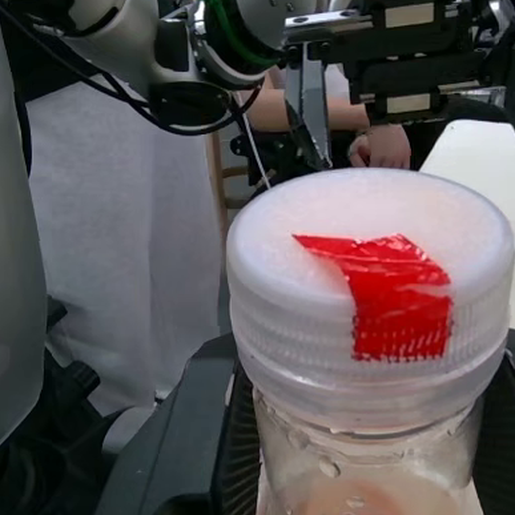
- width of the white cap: 0.034 m
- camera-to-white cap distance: 0.058 m
